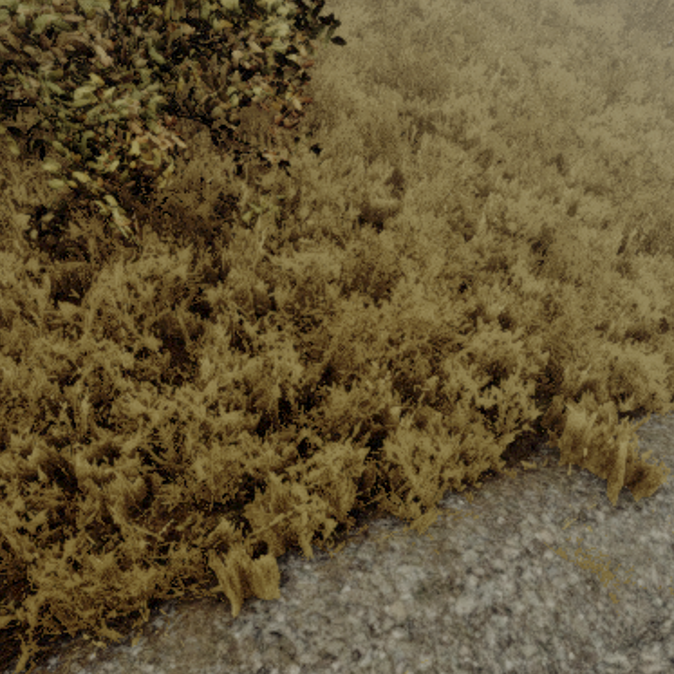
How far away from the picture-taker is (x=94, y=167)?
3.78m

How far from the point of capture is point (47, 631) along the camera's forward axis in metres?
2.68

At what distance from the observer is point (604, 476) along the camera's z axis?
3.47m

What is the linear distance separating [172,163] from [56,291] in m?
1.19

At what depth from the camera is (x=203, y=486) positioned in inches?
133

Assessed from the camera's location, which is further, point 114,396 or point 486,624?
point 114,396

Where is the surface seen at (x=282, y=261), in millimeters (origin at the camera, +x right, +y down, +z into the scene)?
(-331, -502, 4169)

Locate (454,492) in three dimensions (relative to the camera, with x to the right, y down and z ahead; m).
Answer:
(0.76, 0.99, 3.51)

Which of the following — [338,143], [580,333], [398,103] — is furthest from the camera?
[398,103]

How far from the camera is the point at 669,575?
3039mm

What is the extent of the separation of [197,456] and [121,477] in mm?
477

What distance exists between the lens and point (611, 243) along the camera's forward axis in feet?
18.8

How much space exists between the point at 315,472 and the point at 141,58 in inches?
101

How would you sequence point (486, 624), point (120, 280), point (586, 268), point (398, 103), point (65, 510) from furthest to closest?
point (398, 103)
point (586, 268)
point (120, 280)
point (65, 510)
point (486, 624)

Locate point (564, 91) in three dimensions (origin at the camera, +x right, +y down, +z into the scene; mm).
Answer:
(2734, -2882, 6776)

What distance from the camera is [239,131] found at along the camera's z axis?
541 centimetres

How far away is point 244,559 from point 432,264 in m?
2.48

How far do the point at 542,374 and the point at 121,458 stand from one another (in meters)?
3.17

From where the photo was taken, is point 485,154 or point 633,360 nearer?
point 633,360

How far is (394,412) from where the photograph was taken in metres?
3.70

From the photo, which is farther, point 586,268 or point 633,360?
point 586,268

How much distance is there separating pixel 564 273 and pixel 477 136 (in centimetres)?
199

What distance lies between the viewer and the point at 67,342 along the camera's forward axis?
3.52 meters
